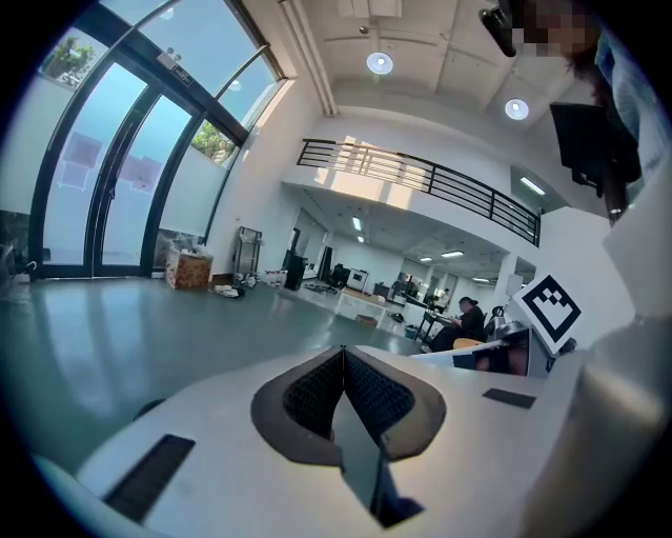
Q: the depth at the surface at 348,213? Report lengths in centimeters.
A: 509.4 cm
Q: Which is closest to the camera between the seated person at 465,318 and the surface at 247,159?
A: the seated person at 465,318
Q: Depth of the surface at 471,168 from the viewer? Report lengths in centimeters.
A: 259.2 cm
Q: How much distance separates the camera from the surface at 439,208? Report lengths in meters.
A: 2.648 m
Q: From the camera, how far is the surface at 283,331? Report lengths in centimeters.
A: 185.5 cm
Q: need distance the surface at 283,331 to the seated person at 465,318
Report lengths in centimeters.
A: 256.7 cm
